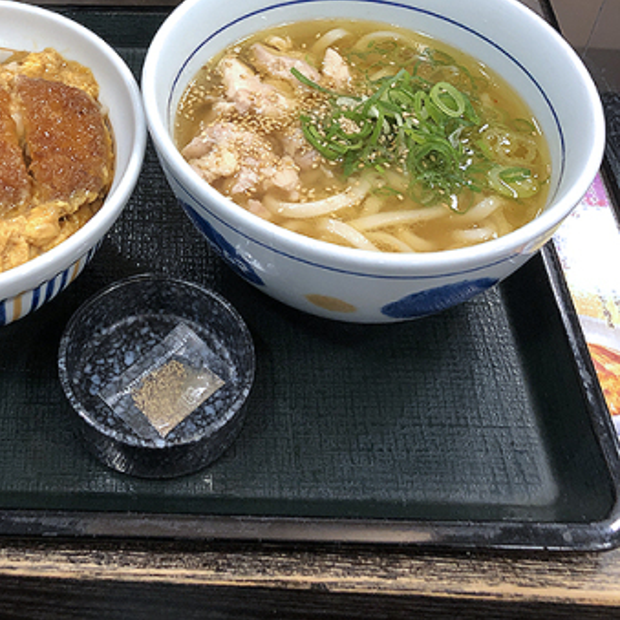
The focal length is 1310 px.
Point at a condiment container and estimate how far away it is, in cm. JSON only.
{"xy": [156, 375], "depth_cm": 51.2}
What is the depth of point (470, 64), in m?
0.56
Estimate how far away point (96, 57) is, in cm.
56.9
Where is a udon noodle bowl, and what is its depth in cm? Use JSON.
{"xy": [364, 138], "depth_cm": 53.5}
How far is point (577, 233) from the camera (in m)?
0.57
